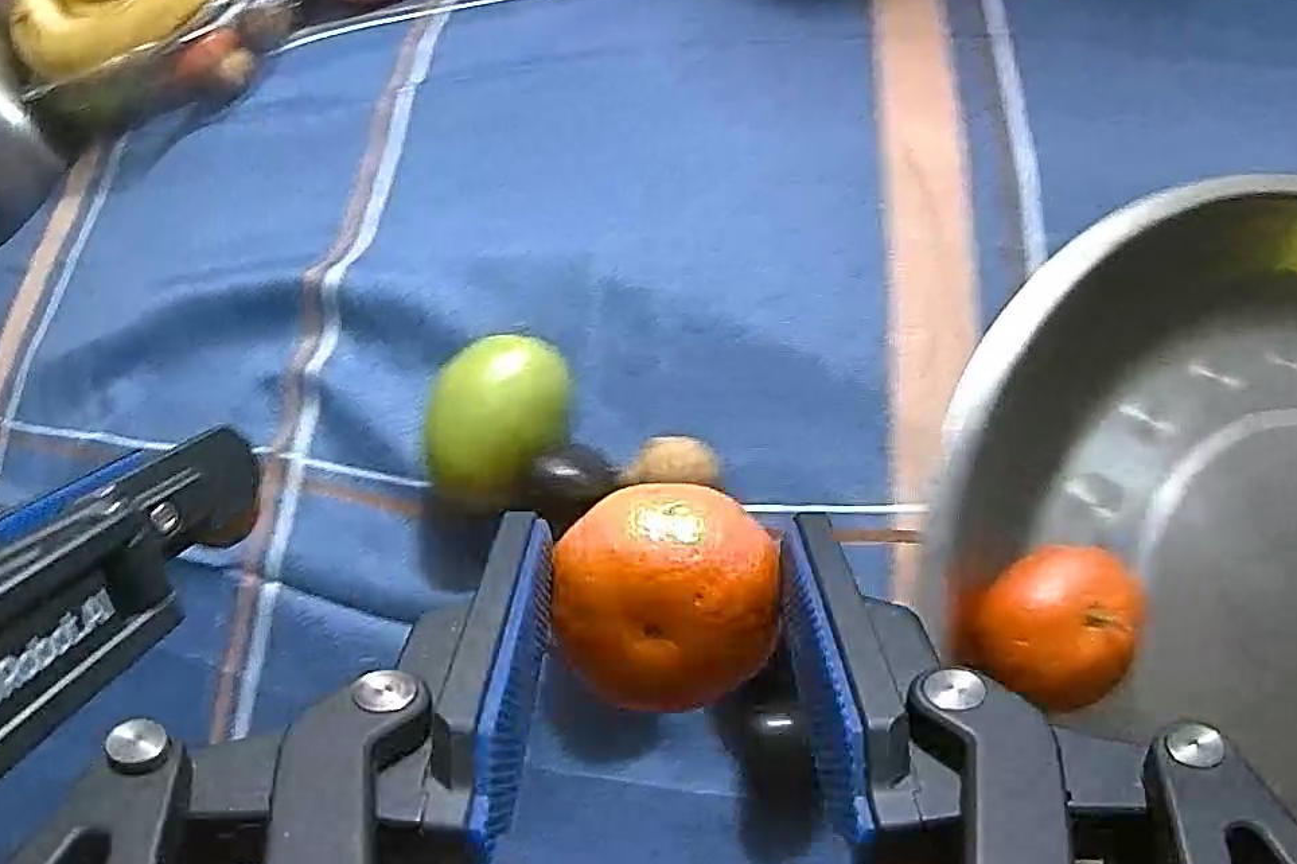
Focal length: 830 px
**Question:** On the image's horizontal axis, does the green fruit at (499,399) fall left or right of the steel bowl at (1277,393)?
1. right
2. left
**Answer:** 2. left

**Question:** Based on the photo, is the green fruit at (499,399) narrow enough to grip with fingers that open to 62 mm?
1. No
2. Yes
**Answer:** 2. Yes

